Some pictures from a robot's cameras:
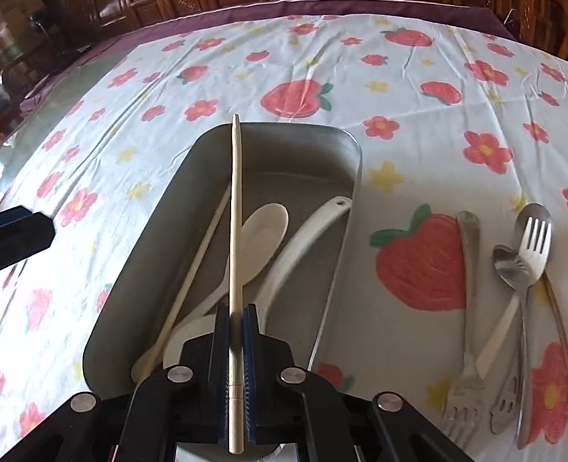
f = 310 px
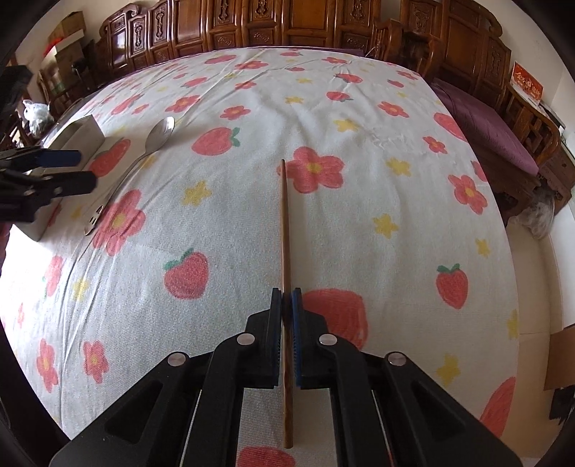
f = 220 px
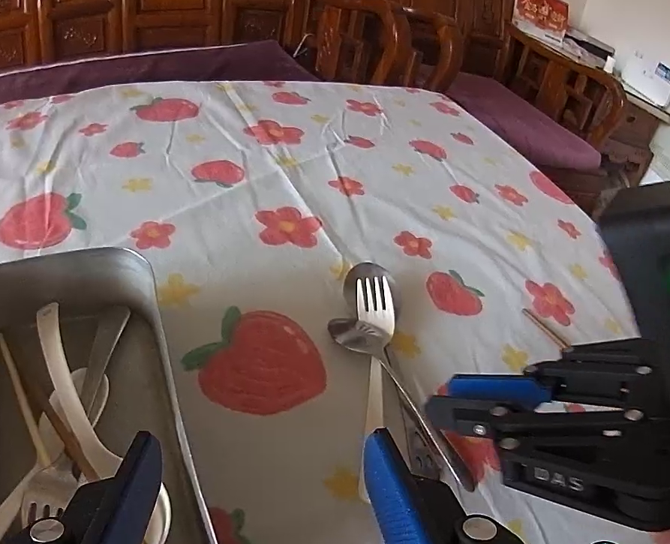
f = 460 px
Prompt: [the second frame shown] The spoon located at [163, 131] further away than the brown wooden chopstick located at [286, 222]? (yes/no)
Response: yes

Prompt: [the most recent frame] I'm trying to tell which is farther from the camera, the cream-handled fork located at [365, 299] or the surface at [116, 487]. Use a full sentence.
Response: Comparing how far the cream-handled fork located at [365, 299] and the surface at [116, 487] are from the camera, the farther is the cream-handled fork located at [365, 299].

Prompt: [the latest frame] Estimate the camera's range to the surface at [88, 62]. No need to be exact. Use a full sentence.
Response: The surface at [88, 62] appears at a camera distance of 93 centimeters.

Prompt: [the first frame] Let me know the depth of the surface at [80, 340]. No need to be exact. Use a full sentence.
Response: By my estimate, the surface at [80, 340] is 20 centimeters from the camera.

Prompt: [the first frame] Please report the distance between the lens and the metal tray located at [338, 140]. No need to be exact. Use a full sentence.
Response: The range from the camera to the metal tray located at [338, 140] is 21 centimeters.

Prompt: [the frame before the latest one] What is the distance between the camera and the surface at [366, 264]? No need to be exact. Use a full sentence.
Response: From where the picture was taken, the surface at [366, 264] is about 14 centimeters away.

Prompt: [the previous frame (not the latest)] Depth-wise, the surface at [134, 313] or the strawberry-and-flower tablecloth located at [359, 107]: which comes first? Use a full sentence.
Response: Between the strawberry-and-flower tablecloth located at [359, 107] and the surface at [134, 313], the nearer to the camera turns out to be the surface at [134, 313].

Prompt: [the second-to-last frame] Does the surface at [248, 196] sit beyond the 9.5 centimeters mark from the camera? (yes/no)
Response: yes

